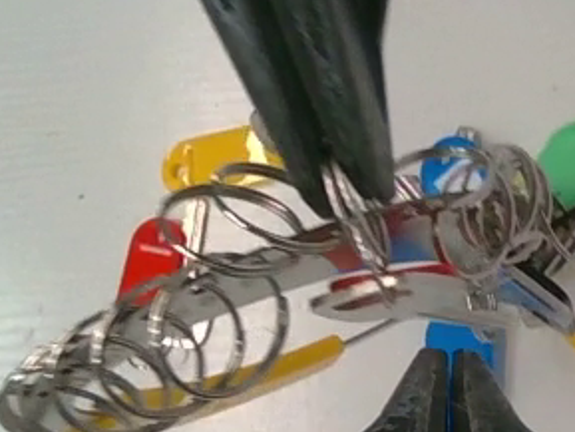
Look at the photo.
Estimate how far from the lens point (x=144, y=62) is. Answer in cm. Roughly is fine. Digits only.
34
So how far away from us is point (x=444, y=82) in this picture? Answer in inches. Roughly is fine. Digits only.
12
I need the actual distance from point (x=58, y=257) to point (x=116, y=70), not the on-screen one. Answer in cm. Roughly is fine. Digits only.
7
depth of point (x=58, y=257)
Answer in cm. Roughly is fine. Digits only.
34
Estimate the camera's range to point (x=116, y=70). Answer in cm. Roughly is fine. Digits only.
35
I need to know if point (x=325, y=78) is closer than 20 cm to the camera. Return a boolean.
True
